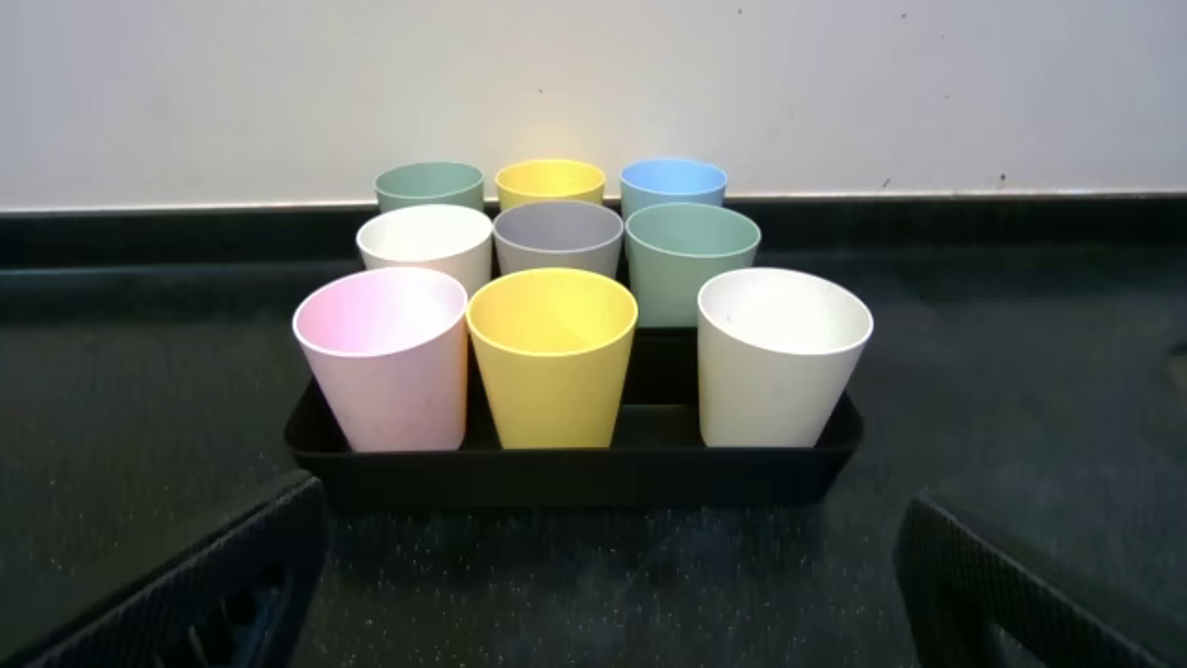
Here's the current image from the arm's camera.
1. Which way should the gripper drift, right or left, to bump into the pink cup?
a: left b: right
a
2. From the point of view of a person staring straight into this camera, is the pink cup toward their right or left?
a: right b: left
a
